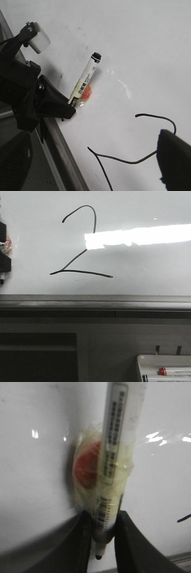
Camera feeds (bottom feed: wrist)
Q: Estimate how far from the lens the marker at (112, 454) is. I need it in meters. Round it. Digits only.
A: 0.08
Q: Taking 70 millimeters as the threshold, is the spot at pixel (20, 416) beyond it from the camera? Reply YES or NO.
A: YES
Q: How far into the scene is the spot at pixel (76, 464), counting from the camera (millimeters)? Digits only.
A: 97
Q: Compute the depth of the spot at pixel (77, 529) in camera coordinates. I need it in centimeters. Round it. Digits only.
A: 9
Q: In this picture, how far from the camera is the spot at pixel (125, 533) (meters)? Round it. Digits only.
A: 0.09
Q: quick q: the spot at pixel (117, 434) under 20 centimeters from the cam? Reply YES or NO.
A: YES
